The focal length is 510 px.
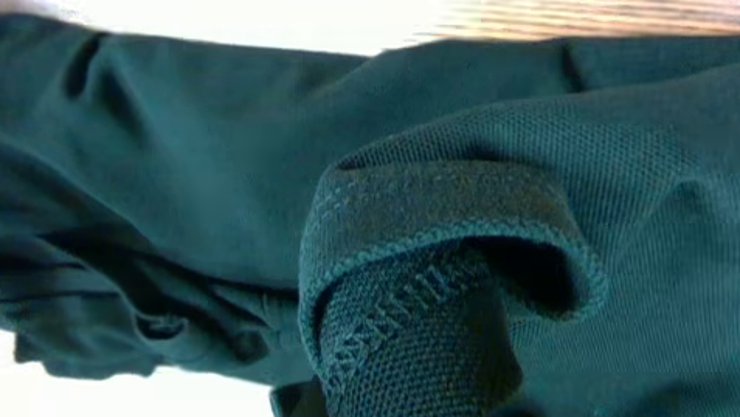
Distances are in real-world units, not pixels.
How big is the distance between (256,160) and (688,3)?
144 millimetres

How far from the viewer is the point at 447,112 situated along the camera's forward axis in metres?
0.161

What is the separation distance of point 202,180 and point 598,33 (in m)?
0.146

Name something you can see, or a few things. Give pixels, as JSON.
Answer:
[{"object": "stitched hem", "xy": [419, 213]}]

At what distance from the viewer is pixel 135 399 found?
0.297 metres

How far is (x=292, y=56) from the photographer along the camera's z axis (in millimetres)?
184

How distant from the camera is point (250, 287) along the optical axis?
0.209 metres

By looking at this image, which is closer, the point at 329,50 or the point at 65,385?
the point at 329,50

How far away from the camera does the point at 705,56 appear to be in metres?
0.138

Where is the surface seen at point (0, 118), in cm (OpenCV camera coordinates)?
(-15.5, -3.8, 21.1)

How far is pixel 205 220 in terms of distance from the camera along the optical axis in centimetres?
20.1

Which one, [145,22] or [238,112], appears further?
[145,22]

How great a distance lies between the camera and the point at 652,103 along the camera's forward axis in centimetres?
12.8

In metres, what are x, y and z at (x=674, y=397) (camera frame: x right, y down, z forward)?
(0.103, 0.064, 0.168)

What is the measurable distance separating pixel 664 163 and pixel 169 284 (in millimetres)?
185

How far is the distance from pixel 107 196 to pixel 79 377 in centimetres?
11.7

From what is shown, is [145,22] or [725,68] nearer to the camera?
[725,68]

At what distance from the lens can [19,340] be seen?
0.252 metres
